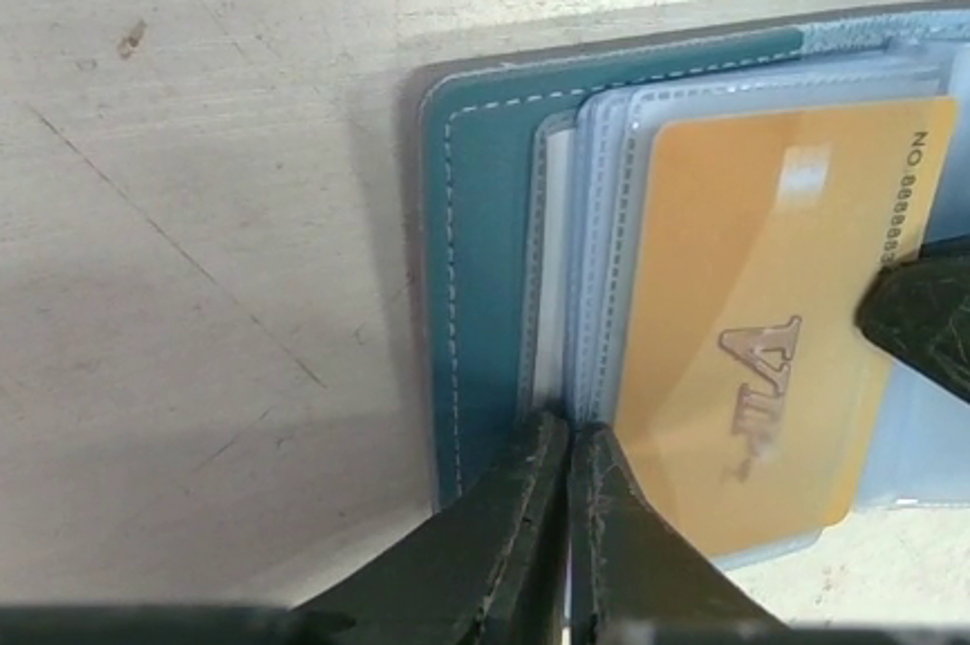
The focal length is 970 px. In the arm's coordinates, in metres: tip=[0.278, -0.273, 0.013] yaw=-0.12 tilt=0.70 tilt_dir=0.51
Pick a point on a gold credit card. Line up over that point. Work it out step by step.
Gold credit card: at (758, 316)
Where the gripper would land: (543, 415)
Gap right in the picture ~ 0.031 m
Gap up in the picture ~ 0.015 m
Picture right, in the arm's axes = (cos(yaw), sin(yaw)) = (cos(-0.12), sin(-0.12)) = (0.993, -0.120)
Picture up, in the arm's axes = (-sin(yaw), cos(yaw)) = (0.120, 0.993)
Move = gap right * picture right + gap up * picture up = 0.031 * (0.993, -0.120) + 0.015 * (0.120, 0.993) = (0.033, 0.011) m
Target = tip + move = (0.278, -0.273) + (0.033, 0.011) = (0.311, -0.262) m
Distance to move = sqrt(0.033**2 + 0.011**2) = 0.035 m
Lined up before moving (within 0.02 m)? 0.035 >= 0.02, so no
